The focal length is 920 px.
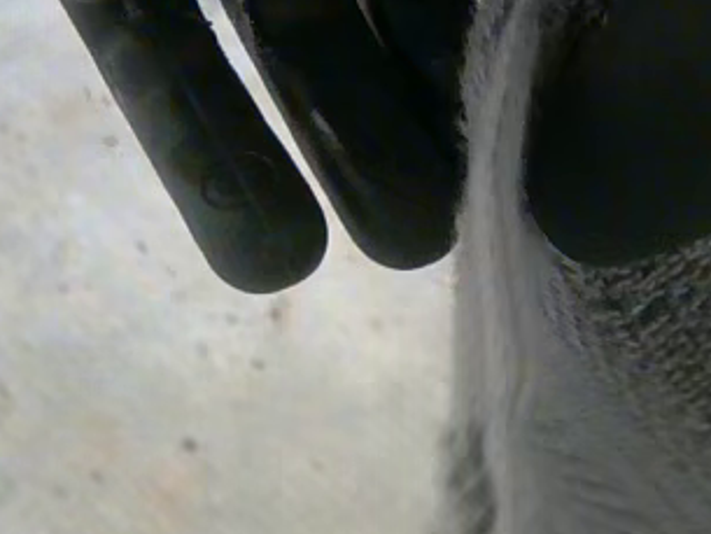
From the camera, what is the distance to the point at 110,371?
639mm

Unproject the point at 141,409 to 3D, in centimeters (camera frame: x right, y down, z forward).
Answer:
(-13.6, 9.3, 62.2)

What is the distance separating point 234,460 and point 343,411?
0.243 ft

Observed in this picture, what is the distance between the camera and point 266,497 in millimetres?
575

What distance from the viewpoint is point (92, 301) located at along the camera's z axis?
2.185 ft

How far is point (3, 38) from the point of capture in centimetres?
78.8

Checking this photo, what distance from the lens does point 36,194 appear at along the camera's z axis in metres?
0.717

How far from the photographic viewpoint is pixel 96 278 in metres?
0.673

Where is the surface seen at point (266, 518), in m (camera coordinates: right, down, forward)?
(-0.052, 0.153, 0.569)

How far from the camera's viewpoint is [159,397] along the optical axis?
0.622m

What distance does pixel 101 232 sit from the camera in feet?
2.262

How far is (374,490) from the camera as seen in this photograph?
559 millimetres

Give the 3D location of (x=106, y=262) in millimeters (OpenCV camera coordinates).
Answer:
(-171, -3, 677)
